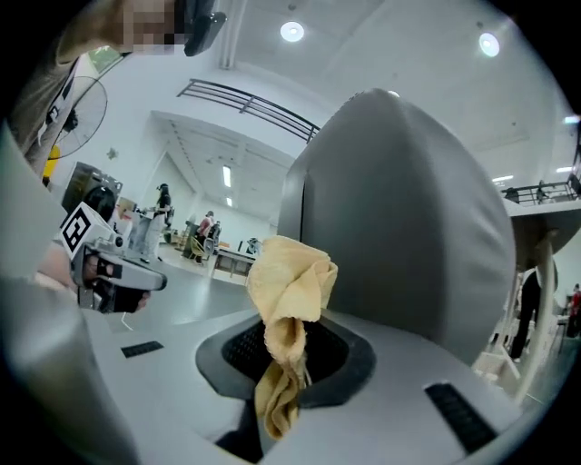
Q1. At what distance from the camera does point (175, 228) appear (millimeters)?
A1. It's roughly 4878 mm from the lens.

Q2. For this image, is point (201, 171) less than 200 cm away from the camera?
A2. Nope.

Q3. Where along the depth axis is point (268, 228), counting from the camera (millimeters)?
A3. It's 7123 mm away.

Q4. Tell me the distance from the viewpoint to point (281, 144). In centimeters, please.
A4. 219.1 cm, roughly.

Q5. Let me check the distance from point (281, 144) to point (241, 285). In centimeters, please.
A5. approx 247.7 cm

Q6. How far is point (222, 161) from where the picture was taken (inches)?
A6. I'd estimate 125.2 in.

